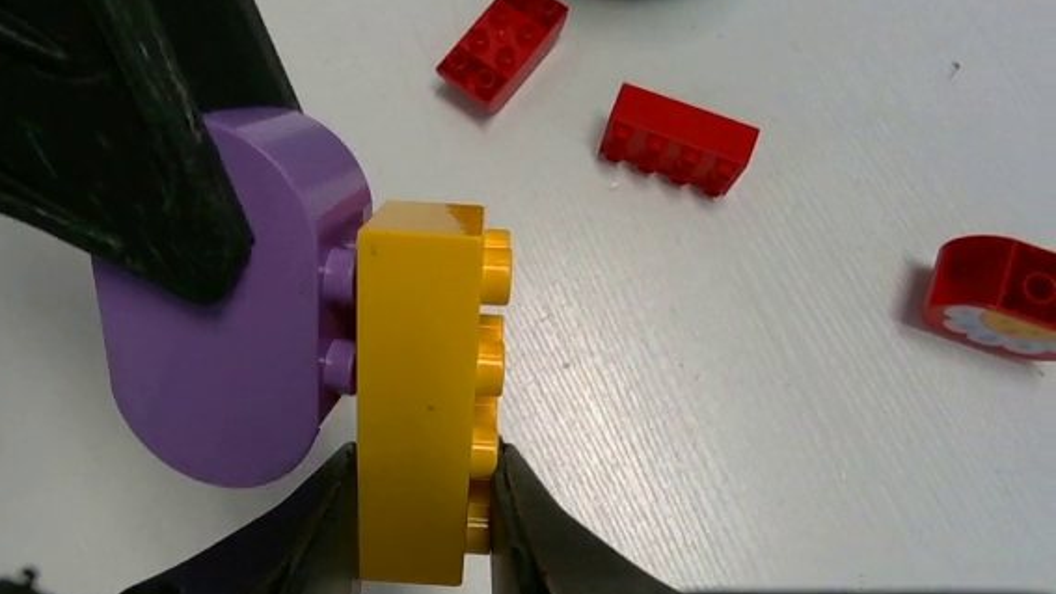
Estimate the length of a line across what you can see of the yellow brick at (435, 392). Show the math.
True size ≈ 2.4 cm
Endpoints: (358, 392), (500, 392)
Size in the image = 500 − 358 = 142 px
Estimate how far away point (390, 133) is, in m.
0.35
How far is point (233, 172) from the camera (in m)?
0.11
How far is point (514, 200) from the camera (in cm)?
34.6
